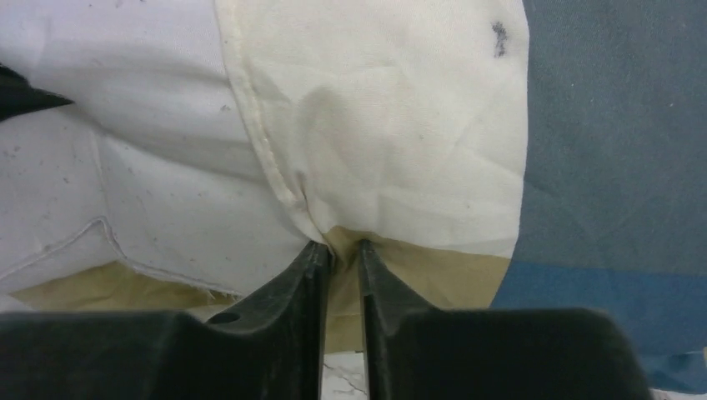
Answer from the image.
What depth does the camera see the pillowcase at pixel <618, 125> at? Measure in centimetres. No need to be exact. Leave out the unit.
16

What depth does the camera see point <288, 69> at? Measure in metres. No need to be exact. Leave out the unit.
0.12

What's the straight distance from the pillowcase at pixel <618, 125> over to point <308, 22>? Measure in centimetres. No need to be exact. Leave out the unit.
14

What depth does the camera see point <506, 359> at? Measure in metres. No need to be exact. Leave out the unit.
0.03

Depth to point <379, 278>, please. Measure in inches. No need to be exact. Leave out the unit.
4

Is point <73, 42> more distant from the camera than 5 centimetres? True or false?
True.

